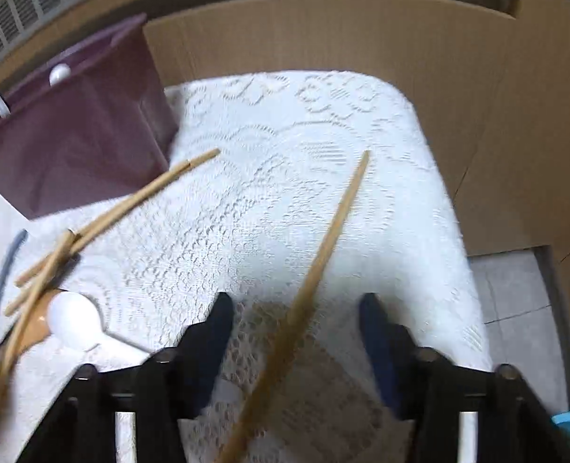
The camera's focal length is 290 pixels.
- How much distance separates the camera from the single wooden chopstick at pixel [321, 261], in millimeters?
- about 146 millimeters
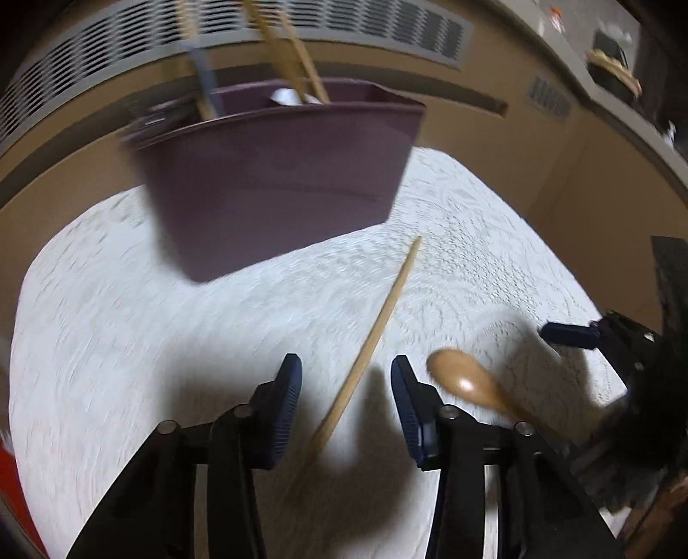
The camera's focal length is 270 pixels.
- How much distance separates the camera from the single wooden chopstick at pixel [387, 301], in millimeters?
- about 176 millimeters
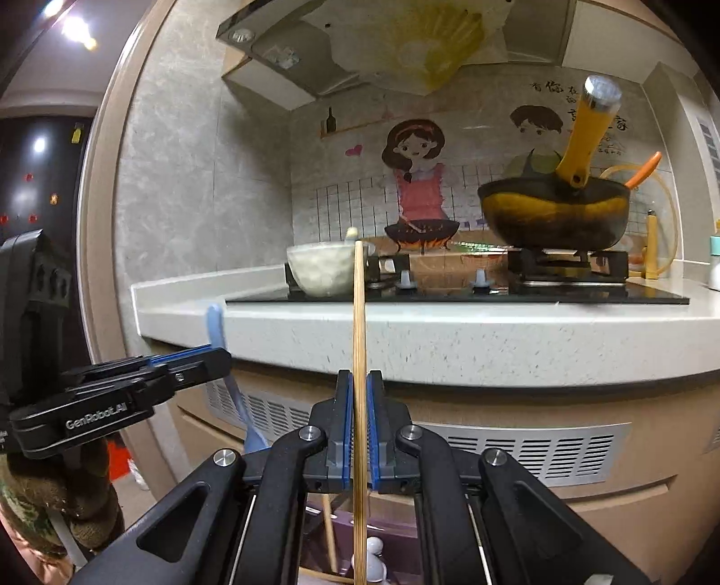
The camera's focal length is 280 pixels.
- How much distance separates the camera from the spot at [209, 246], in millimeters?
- about 627 millimeters
